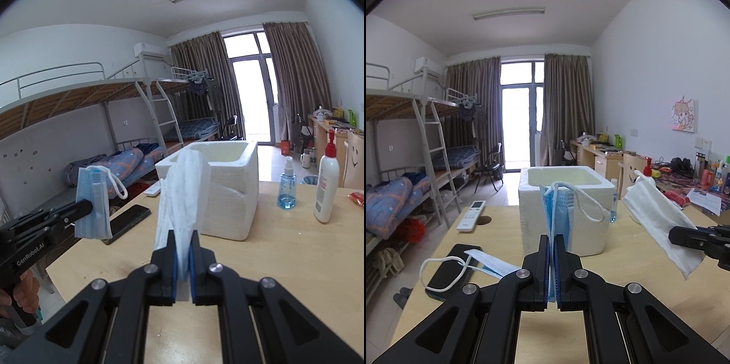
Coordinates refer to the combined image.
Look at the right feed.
how much further is the remote seen at (471,215) than the folded blue mask seen at (559,215) from the cam
(Unit: cm)
35.9
Of the phone seen at (448,276) and point (477,239), which sits deeper in the scene?
point (477,239)
The wooden table seen at (619,269) and point (467,57): which is further from the camera?
point (467,57)
Give me the depth of point (431,226). (Unit: cm)
164.7
